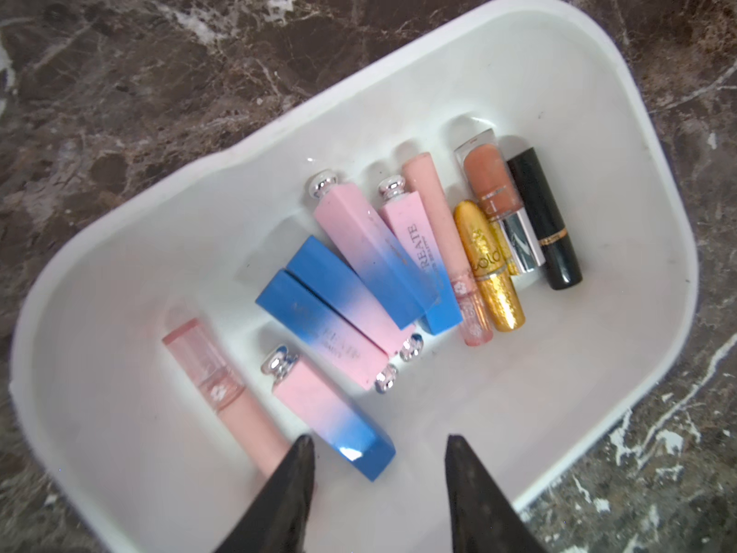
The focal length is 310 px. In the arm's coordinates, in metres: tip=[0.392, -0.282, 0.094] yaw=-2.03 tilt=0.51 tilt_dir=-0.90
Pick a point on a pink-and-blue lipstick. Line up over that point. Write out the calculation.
Pink-and-blue lipstick: at (325, 412)
Going straight down, the gripper lands at: (351, 380)
Offset right in the picture ≈ -0.013 m
Offset up in the picture ≈ -0.014 m
Picture right, in the arm's axes = (cos(yaw), sin(yaw)) = (cos(-2.03), sin(-2.03)) = (-0.443, -0.896)
Picture up, in the arm's axes = (-sin(yaw), cos(yaw)) = (0.896, -0.443)
Move = offset right × picture right + offset up × picture up = -0.013 × (-0.443, -0.896) + (-0.014) × (0.896, -0.443) = (-0.007, 0.018) m
Goal = tip + move = (0.392, -0.282) + (-0.007, 0.018) = (0.385, -0.264) m
Length of the move = √((-0.007)² + 0.018²) = 0.019 m
Already lined up (within 0.02 m)? 0.019 < 0.02, so yes
